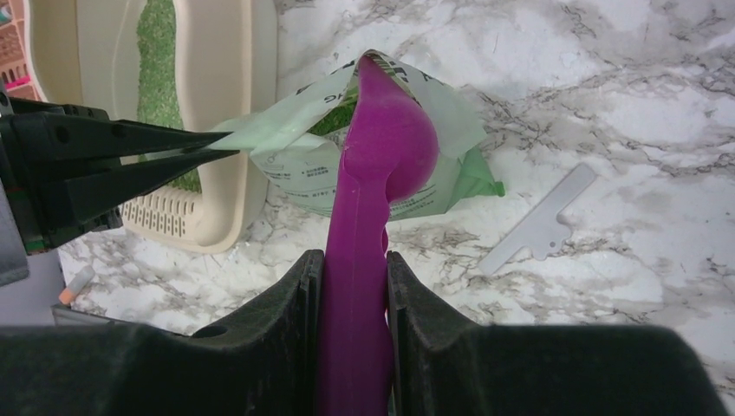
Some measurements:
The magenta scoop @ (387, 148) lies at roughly 0.159 metres from the camera.
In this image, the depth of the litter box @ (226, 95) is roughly 0.379 metres.
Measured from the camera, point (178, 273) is 0.621 metres away.
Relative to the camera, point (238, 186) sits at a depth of 0.424 metres.
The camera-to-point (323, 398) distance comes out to 0.100 metres.
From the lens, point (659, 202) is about 0.347 metres away.
